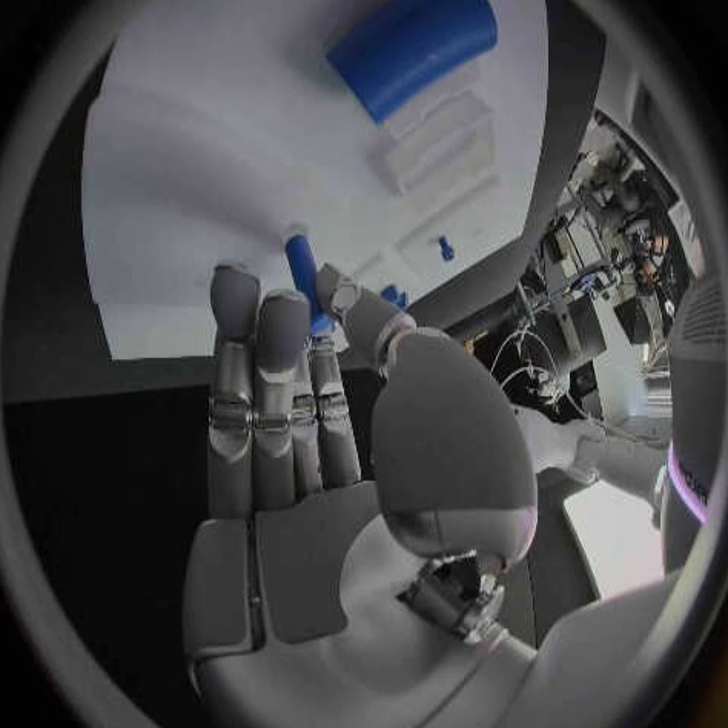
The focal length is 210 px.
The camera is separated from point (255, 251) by 12.4 centimetres.
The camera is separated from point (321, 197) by 11.3 centimetres.
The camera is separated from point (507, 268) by 36.6 centimetres.
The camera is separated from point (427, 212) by 15.8 centimetres.
